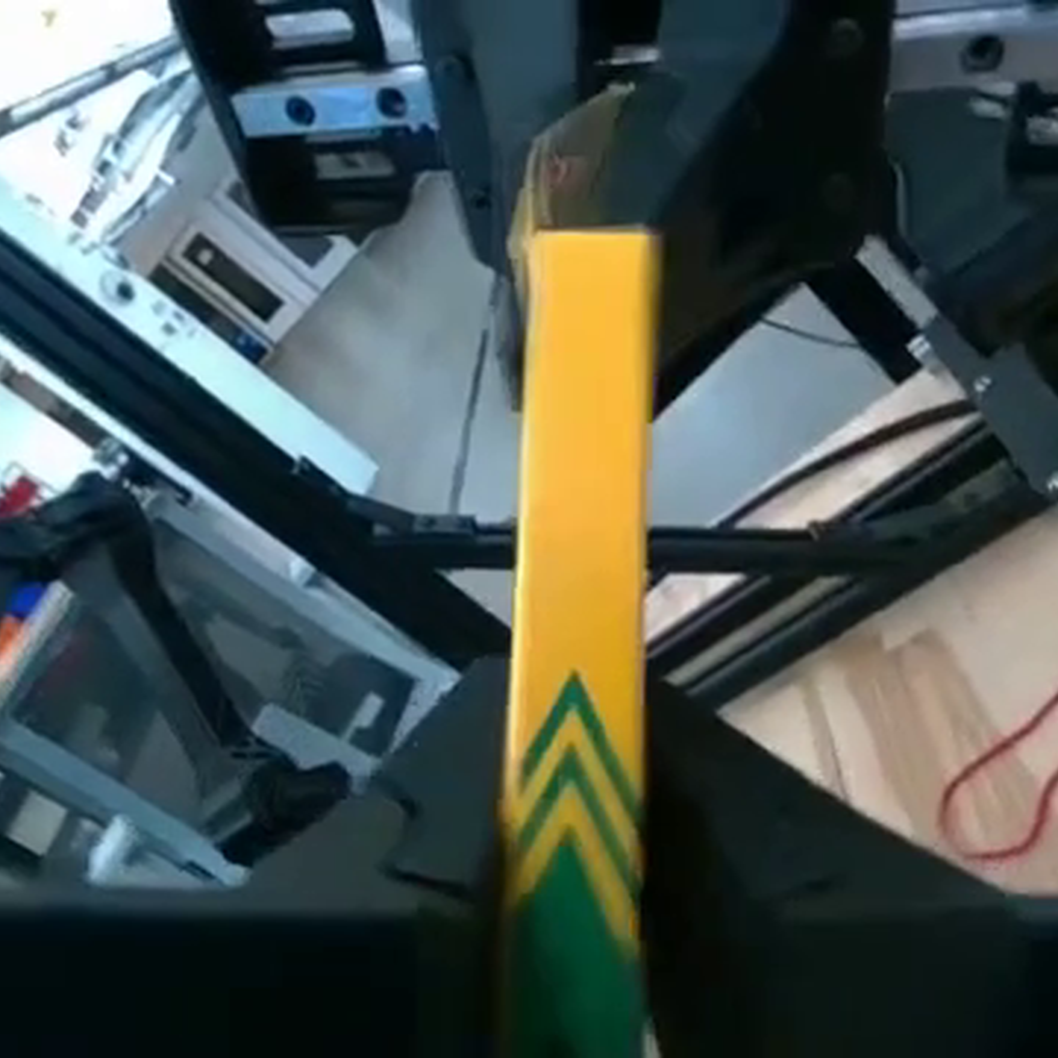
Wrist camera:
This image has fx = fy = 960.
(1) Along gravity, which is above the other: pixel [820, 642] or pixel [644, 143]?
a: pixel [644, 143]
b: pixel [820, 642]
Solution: a
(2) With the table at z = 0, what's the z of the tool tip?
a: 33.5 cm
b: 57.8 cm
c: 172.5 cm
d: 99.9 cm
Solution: a
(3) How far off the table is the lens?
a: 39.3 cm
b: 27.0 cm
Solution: a
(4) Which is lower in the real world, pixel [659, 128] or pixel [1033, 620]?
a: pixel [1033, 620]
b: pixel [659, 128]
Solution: a
